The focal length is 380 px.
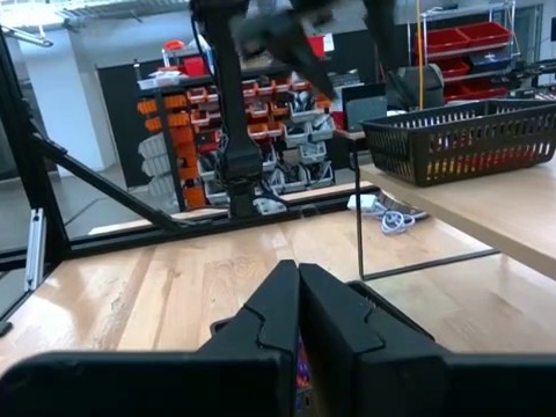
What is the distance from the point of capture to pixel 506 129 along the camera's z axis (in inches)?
12.68

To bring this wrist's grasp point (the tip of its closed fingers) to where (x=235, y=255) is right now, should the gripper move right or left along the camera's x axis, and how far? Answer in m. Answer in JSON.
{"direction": "left", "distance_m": 0.075}

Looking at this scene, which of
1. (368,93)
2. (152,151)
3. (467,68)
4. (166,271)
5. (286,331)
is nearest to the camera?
(286,331)

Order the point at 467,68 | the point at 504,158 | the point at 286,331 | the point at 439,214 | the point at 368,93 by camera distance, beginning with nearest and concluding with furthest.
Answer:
1. the point at 286,331
2. the point at 439,214
3. the point at 504,158
4. the point at 368,93
5. the point at 467,68

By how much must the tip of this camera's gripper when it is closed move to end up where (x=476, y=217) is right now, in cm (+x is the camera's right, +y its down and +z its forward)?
(12.6, -1.3, 14.4)

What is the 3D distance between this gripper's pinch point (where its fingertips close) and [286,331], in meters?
0.046

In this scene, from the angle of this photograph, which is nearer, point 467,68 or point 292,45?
point 292,45

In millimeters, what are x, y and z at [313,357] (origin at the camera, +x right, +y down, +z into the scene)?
(8, 34, 85)

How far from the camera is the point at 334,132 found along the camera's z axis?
2.315 meters

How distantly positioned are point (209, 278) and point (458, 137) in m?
0.374

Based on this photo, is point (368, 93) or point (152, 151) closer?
point (368, 93)

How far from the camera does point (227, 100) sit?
645 millimetres

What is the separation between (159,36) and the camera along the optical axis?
13.476 feet

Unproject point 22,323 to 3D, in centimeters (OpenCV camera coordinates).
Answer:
(-34.6, 15.6, 48.5)

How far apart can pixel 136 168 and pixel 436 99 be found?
8.761 feet

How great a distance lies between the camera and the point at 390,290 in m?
0.459

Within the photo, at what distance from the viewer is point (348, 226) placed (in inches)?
26.46

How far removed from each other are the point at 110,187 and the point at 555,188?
0.646 m

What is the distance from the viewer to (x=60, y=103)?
413.7cm

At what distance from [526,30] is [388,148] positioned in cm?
492.3

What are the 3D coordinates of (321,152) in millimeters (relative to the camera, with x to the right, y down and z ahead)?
(264, -347, 2338)

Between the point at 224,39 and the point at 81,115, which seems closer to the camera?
the point at 224,39

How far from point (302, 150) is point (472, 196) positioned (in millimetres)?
2061

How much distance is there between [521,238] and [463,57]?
435.5 cm

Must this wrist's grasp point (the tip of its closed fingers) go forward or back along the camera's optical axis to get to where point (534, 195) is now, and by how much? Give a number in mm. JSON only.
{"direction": "forward", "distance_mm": 168}

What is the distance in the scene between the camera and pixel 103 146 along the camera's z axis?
4.310 metres

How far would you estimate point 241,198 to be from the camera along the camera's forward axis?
728mm
